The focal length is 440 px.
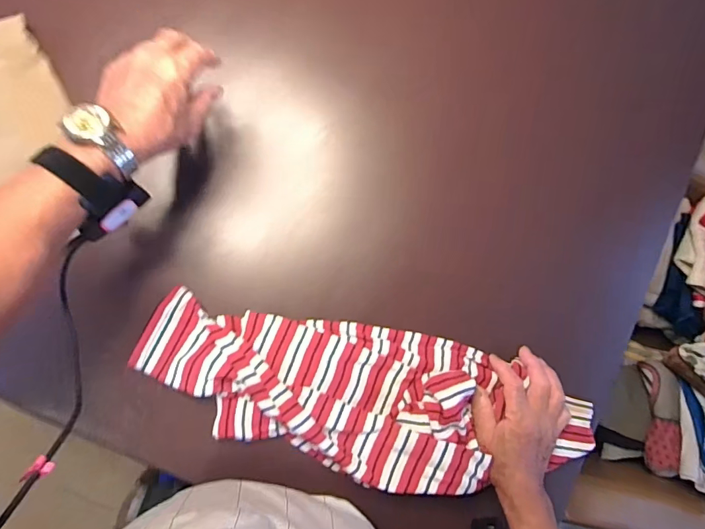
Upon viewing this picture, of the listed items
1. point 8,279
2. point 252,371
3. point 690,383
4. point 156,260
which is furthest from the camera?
point 690,383

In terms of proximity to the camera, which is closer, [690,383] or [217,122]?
[217,122]

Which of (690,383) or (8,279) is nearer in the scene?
(8,279)

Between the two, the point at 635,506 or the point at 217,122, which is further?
the point at 635,506

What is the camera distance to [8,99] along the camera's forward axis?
0.50 meters

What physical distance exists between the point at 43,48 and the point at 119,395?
42.1 centimetres

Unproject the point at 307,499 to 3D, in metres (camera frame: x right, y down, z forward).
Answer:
(-0.046, 0.241, 0.453)

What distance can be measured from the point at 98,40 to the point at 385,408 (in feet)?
1.85

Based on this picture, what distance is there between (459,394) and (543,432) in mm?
114

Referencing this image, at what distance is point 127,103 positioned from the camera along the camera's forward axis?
0.38 metres

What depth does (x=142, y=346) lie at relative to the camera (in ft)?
1.72

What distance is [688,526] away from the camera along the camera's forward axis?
0.75m

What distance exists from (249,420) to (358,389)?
0.437 ft

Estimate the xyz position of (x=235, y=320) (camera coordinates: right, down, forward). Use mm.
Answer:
(-143, 68, 538)

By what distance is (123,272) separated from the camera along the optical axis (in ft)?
1.76

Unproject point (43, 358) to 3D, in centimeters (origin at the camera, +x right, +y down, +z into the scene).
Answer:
(-36.9, 11.3, 52.9)

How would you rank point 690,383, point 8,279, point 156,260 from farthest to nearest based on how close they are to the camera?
point 690,383, point 156,260, point 8,279

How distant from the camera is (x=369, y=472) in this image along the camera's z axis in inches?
20.35

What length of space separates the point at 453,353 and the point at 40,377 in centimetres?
50.0

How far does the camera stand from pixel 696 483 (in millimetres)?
769

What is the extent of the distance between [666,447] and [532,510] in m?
0.48

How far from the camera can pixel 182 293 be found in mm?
528

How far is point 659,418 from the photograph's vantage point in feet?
2.64
